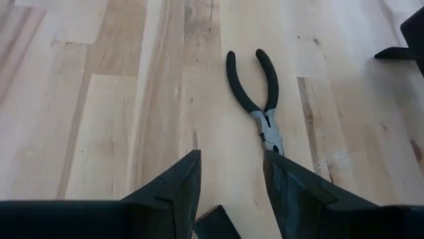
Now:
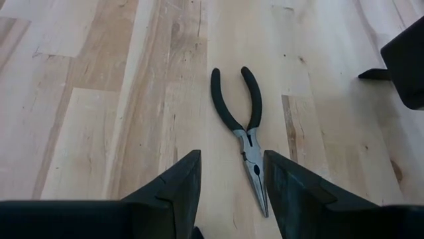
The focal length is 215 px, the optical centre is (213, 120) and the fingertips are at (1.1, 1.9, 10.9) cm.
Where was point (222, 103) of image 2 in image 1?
[239, 85]
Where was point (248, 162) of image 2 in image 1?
[267, 142]
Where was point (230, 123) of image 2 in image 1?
[247, 105]
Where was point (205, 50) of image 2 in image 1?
[218, 34]
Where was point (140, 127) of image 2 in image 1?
[159, 110]
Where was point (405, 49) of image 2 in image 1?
out of view
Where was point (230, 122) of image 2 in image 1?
[247, 104]
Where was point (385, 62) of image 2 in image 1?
[406, 39]
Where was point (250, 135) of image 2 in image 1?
[268, 116]
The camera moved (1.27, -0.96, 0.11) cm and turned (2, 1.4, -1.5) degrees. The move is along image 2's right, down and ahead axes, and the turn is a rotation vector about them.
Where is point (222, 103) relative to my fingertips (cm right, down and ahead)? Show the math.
In image 1: (239, 85)
Lens distortion: small
Corrected for the turn = (239, 85) rotated by (-2, -1.4, 1.5) degrees = (234, 93)
Shift in x = 234 - 222 = 12 px
Pixels from centre = 234 - 213 = 21 px
Depth = (focal length * move right - pixels from centre * move ahead) / shift = (215 * 1.27 - 21 * 0.11) / 12 = (273.05 - 2.31) / 12 = 270.74 / 12 = 22.6 cm
Right of the camera = (x - centre x) * depth / focal length = (222 - 213) * 22.6 / 215 = 0.9 cm
Down from the camera = (y - centre y) * depth / focal length = (103 - 120) * 22.6 / 215 = -1.8 cm
From the fingertips = (right, down, depth) - fingertips = (0.9, -1.8, 22.6) - (1.1, 1.9, 10.9) = (-0.2, -3.7, 11.7) cm
Between the fingers? no
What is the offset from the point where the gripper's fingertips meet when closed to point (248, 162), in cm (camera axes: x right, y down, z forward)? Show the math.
In image 1: (267, 142)
Lens distortion: small
Corrected for the turn = (267, 142) rotated by (-2, -1.4, 1.5) degrees = (261, 151)
Shift in x = 261 - 248 = 13 px
Pixels from centre = 261 - 213 = 48 px
Depth = (focal length * move right - pixels from centre * move ahead) / shift = (215 * 1.27 - 48 * 0.11) / 13 = (273.05 - 5.28) / 13 = 267.77 / 13 = 20.6 cm
Right of the camera = (x - centre x) * depth / focal length = (248 - 213) * 20.6 / 215 = 3.4 cm
Down from the camera = (y - centre y) * depth / focal length = (162 - 120) * 20.6 / 215 = 4.0 cm
From the fingertips = (right, down, depth) - fingertips = (3.4, 4.0, 20.6) - (1.1, 1.9, 10.9) = (2.3, 2.1, 9.7) cm
Between the fingers? no
